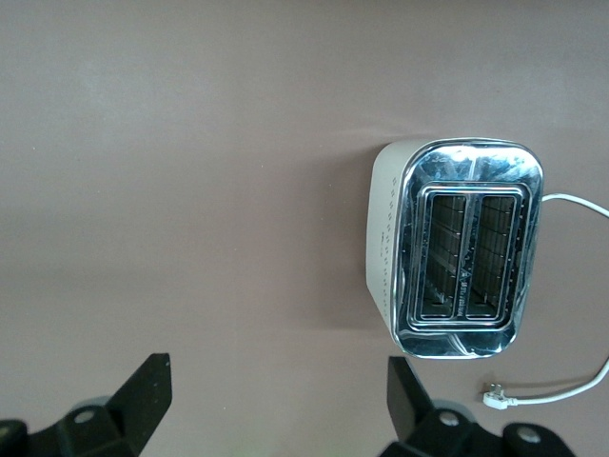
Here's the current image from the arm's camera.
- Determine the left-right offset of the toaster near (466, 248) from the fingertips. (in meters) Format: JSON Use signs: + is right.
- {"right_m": 0.18}
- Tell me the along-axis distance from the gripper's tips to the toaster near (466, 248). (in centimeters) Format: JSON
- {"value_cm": 23}
